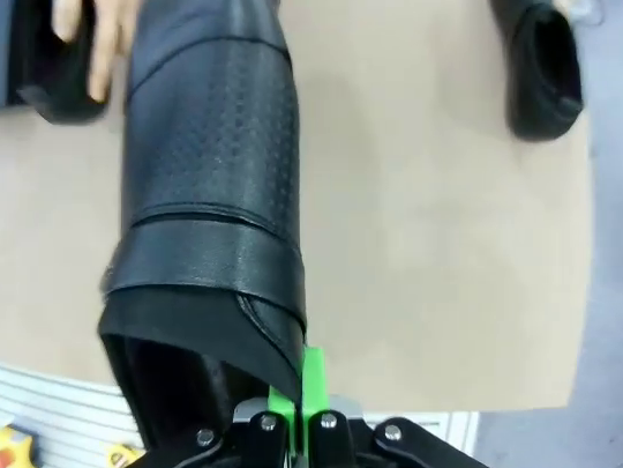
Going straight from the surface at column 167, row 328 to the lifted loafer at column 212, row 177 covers 4.6 centimeters.
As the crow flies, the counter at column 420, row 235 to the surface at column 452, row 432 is 33.2 centimeters.
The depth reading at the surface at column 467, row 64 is 41.8 centimeters.
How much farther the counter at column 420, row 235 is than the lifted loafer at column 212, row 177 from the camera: 30.0 centimeters.
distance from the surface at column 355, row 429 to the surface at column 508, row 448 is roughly 155.3 centimeters
